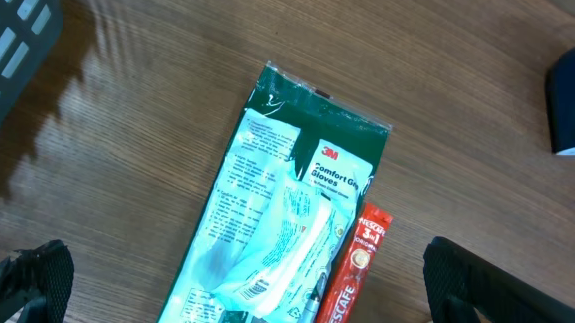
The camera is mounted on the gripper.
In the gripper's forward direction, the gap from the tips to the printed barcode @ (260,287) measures 9.8 cm.
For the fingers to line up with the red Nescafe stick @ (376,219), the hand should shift 11.4 cm right.
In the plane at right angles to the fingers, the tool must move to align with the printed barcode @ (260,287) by 0.4 cm right and 13.0 cm down.
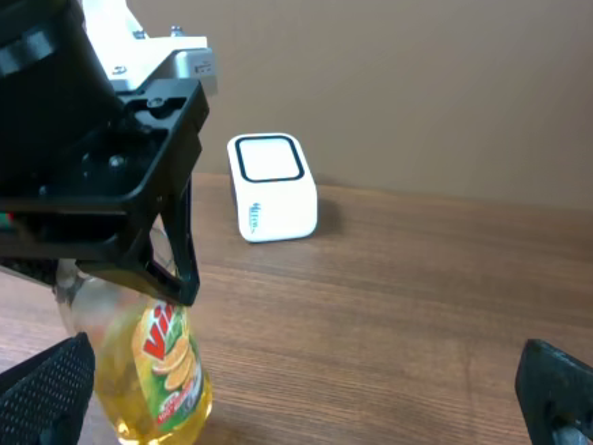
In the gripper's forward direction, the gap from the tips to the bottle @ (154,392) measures 7.8 cm.
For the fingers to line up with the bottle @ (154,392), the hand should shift 7.2 cm left.
